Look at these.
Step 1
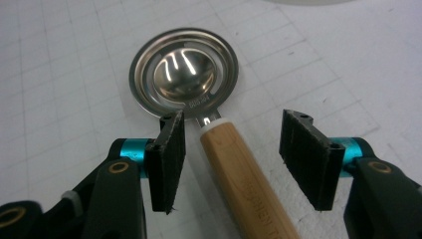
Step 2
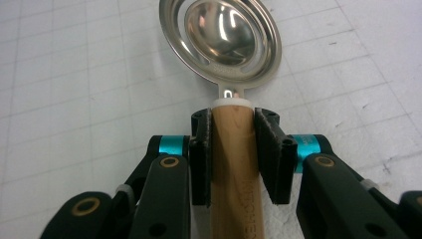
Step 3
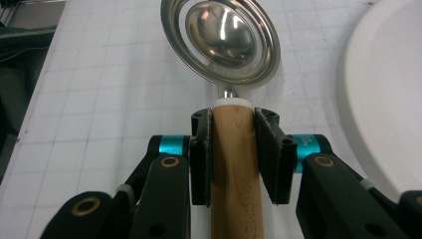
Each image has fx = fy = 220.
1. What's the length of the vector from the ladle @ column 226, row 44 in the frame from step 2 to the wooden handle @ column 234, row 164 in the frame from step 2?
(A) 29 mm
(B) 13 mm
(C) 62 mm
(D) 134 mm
C
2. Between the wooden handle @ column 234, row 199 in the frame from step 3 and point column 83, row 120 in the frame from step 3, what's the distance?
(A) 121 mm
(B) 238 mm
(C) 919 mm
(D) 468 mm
A
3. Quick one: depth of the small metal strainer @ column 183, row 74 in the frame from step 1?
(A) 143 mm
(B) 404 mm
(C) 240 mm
A
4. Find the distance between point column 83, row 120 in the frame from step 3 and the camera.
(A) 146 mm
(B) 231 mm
A
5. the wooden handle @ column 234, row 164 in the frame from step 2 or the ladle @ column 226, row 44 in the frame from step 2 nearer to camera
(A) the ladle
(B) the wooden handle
B
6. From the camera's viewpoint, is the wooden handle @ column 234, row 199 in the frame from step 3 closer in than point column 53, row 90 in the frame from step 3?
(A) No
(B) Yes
B
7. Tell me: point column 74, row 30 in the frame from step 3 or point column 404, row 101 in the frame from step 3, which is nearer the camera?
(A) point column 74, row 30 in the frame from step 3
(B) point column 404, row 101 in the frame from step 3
B
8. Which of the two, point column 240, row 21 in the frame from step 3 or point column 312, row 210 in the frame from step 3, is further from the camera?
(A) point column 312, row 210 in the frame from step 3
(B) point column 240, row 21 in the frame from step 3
B
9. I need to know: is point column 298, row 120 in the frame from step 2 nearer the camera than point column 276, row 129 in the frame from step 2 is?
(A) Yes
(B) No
B
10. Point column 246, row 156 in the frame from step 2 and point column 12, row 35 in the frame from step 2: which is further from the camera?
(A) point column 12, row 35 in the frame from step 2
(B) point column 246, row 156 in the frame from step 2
A
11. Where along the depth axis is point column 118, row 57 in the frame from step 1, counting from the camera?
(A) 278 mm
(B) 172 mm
B
